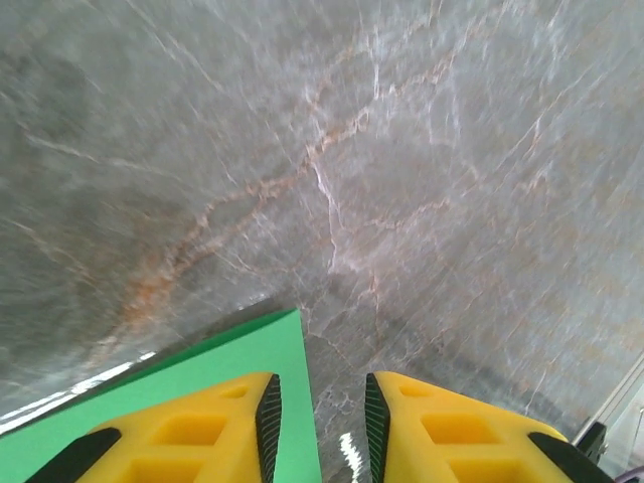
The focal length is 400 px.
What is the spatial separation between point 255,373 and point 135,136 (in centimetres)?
6.1

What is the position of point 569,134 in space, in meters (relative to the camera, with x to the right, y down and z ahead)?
(0.143, -0.061, 0.223)

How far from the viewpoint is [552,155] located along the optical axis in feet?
0.714

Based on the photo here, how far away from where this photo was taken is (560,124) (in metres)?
0.214

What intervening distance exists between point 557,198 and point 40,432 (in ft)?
0.871

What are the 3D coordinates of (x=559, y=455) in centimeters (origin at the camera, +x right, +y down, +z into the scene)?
(3.5, 3.1, 5.7)

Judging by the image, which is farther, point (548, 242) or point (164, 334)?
point (548, 242)

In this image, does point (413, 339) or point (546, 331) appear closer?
point (413, 339)

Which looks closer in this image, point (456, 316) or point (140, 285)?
point (140, 285)

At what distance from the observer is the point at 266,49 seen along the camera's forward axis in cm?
10.4

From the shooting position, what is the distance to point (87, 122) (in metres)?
0.085

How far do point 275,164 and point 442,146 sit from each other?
77 mm

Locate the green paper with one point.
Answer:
(201,382)

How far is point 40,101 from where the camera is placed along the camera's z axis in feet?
0.259

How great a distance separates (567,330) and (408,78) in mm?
275

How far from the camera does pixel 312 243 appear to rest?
132 mm

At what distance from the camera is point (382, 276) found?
157mm

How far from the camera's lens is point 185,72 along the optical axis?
94 millimetres
